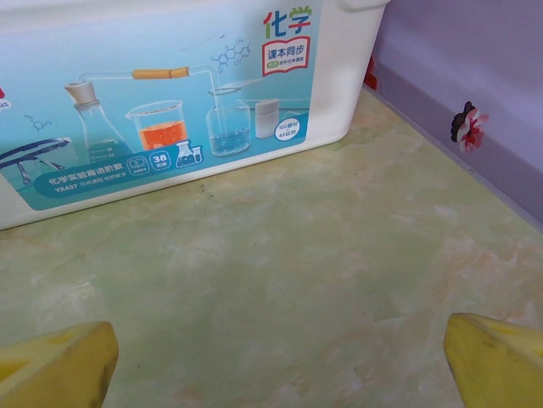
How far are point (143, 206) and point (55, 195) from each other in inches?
2.01

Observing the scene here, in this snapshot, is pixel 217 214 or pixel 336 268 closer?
pixel 336 268

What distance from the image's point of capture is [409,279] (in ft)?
0.606

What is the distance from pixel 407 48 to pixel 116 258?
1.161 feet

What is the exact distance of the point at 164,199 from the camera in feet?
0.748

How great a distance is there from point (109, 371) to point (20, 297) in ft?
0.415

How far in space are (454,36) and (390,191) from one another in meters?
0.183

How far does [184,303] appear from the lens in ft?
0.575

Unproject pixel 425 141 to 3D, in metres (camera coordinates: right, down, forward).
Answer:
(0.126, -0.052, 0.272)

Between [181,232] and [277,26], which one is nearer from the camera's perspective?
[277,26]

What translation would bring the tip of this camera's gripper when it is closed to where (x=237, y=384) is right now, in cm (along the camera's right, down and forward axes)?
(-1.8, 4.5, 5.5)

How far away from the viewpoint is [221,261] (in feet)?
0.634

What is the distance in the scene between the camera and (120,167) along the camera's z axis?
0.652ft

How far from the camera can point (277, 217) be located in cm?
21.6

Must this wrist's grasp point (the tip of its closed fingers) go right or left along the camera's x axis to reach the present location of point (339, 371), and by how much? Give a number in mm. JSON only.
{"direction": "right", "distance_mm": 29}

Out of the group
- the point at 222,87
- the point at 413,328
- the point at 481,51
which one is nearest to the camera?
the point at 413,328

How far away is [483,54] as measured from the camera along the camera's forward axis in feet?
0.923

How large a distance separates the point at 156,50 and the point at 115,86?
27 millimetres

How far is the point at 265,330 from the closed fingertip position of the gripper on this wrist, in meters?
0.077

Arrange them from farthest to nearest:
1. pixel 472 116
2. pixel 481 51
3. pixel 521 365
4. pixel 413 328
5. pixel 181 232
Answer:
pixel 472 116 > pixel 481 51 > pixel 181 232 > pixel 413 328 > pixel 521 365

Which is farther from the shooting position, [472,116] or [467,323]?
[472,116]

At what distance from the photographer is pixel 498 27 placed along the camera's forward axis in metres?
0.264

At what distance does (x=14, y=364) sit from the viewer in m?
0.071

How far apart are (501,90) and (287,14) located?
0.213 meters

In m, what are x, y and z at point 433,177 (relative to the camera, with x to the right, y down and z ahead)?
(0.118, -0.020, 0.242)

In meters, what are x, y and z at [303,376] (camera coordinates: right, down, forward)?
(0.014, 0.079, 0.151)

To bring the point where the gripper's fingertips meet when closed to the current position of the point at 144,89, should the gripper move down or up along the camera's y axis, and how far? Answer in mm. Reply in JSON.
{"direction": "up", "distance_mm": 96}
